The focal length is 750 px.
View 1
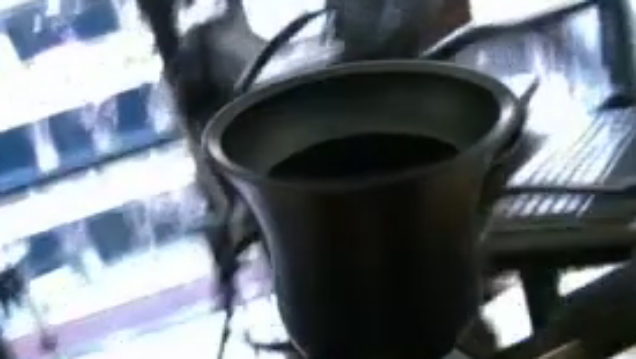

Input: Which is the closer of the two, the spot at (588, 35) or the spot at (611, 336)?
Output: The spot at (611, 336)
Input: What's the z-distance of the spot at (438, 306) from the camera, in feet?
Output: Approx. 0.3 ft
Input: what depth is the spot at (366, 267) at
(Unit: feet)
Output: Approx. 0.3 ft
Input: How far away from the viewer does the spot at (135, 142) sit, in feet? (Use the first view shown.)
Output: Approx. 10.4 ft
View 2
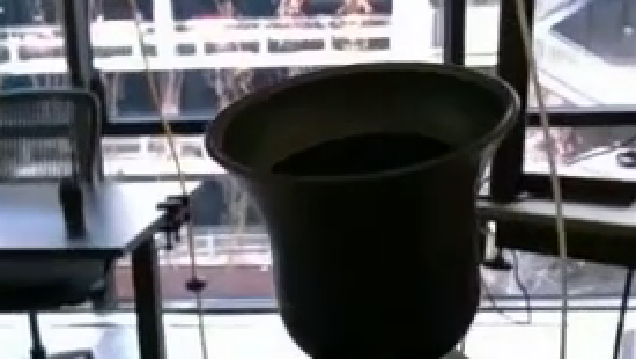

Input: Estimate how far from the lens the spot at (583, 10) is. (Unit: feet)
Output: Approx. 10.0 ft
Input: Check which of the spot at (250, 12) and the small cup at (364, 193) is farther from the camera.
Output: The spot at (250, 12)
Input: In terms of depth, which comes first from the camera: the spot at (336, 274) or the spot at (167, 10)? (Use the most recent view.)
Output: The spot at (336, 274)
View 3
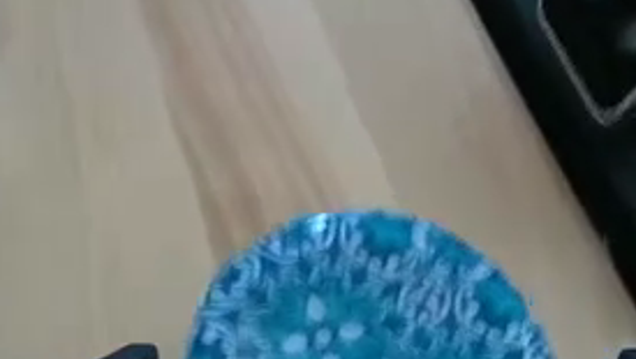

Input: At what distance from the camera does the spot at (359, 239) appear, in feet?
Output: Approx. 0.4 ft
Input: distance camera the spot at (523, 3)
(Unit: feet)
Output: Approx. 0.7 ft
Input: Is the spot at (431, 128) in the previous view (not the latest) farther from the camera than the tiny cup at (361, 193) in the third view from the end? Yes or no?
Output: Yes
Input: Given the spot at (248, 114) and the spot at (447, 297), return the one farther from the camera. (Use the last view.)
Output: The spot at (248, 114)
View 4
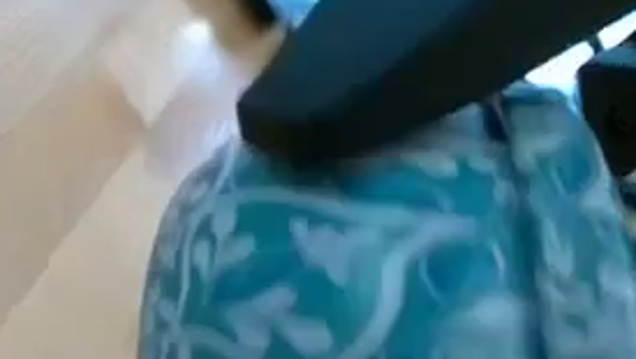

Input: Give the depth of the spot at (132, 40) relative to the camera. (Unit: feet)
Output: Approx. 1.3 ft
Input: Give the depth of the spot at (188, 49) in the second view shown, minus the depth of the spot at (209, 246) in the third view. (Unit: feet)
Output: 9.6 ft
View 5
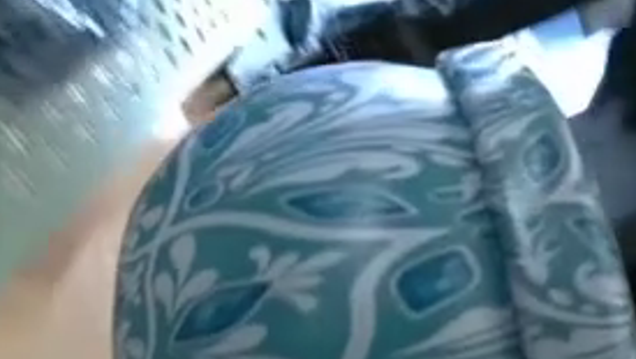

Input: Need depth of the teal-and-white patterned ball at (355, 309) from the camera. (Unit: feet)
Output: Approx. 0.2 ft
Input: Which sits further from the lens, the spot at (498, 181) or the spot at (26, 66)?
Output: The spot at (26, 66)
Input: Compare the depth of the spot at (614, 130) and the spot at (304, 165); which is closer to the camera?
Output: The spot at (304, 165)
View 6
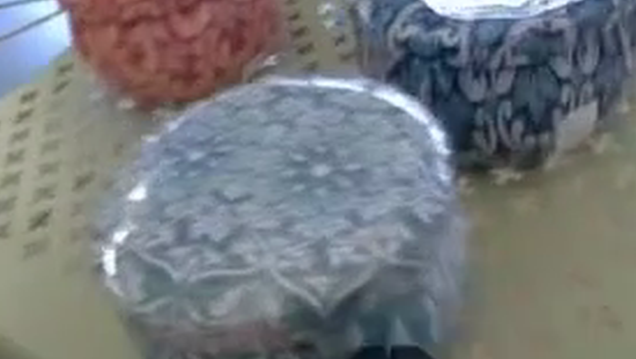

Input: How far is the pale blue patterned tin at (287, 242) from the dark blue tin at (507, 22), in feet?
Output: Approx. 0.2 ft
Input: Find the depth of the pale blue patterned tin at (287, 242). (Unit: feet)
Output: Approx. 0.4 ft
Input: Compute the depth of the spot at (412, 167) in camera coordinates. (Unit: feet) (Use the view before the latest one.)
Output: Approx. 0.2 ft
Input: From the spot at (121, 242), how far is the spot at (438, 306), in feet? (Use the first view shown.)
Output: Approx. 10.7 ft
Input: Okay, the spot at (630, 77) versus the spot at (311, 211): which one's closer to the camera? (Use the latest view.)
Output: The spot at (311, 211)
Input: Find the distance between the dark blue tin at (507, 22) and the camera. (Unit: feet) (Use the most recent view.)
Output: Approx. 0.5 ft
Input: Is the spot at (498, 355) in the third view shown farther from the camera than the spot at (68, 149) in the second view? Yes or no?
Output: No
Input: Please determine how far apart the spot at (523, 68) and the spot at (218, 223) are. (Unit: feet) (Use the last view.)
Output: Approx. 0.2 ft
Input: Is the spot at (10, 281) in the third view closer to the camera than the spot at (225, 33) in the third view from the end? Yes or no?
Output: Yes
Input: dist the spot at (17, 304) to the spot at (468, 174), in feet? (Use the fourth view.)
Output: Approx. 0.8 ft
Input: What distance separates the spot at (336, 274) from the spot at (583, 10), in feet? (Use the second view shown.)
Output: Approx. 10.6 ft
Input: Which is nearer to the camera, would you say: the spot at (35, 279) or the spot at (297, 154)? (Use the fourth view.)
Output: The spot at (297, 154)
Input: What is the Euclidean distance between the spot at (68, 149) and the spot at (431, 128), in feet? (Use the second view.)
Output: Approx. 9.4 ft
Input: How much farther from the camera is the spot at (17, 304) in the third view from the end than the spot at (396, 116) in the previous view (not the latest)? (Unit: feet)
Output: 0.7 ft
